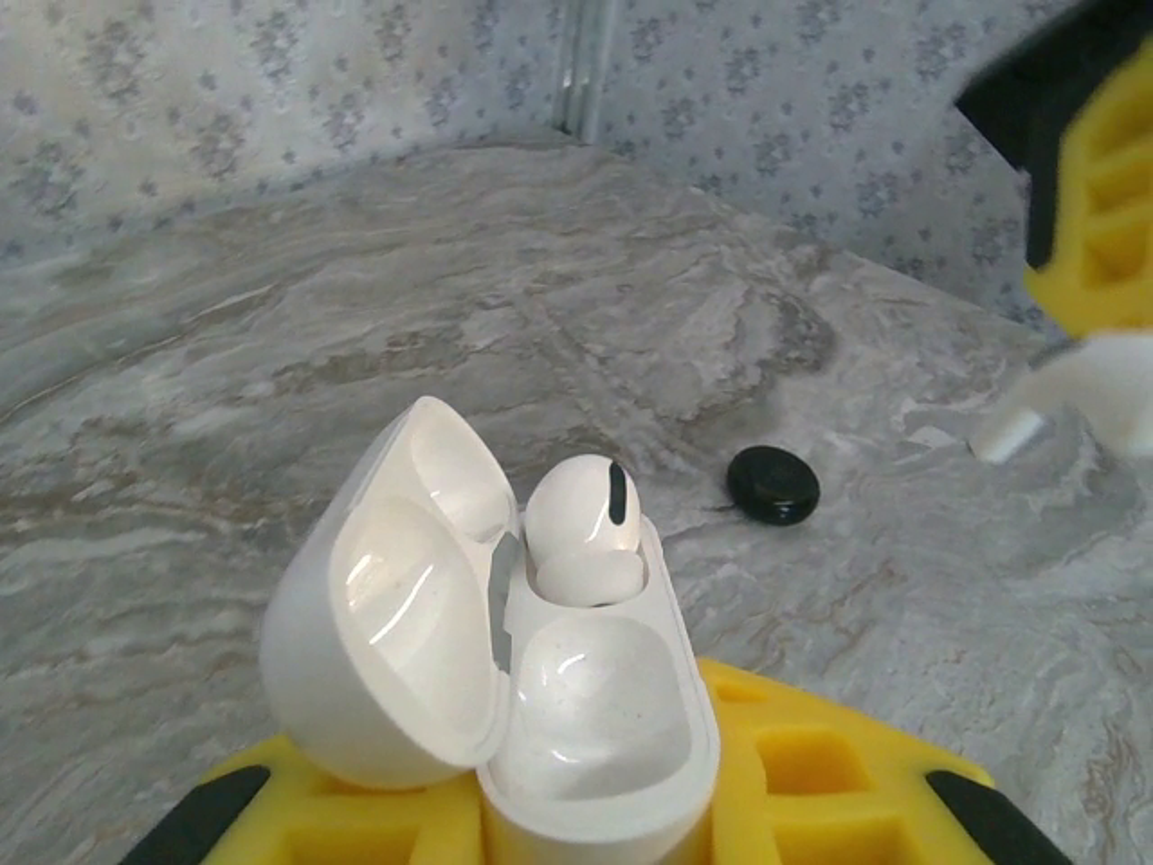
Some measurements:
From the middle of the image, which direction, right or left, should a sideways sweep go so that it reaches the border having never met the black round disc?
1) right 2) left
2) left
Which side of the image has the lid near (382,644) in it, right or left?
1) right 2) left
2) left
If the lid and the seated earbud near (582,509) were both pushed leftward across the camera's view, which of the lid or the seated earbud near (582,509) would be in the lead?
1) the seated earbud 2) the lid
2) the lid
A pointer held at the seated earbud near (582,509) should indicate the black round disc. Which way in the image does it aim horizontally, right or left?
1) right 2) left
1) right
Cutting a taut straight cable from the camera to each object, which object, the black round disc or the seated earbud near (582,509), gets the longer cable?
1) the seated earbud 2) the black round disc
2) the black round disc
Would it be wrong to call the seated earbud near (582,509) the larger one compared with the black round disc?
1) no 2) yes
2) yes
